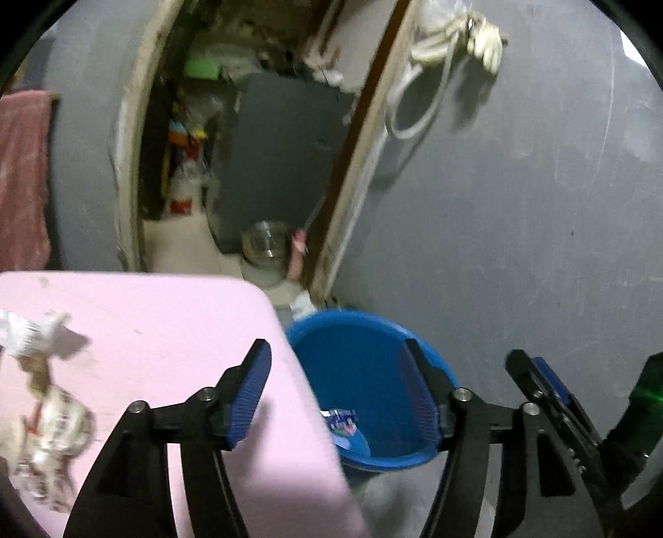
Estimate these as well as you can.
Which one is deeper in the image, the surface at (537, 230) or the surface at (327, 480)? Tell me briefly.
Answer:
The surface at (537, 230), by depth.
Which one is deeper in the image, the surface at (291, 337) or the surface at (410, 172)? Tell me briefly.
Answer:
The surface at (410, 172), by depth.
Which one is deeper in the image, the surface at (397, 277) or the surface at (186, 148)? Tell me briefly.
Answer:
The surface at (186, 148), by depth.
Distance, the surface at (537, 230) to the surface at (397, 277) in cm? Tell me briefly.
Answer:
They're about 49.2cm apart.
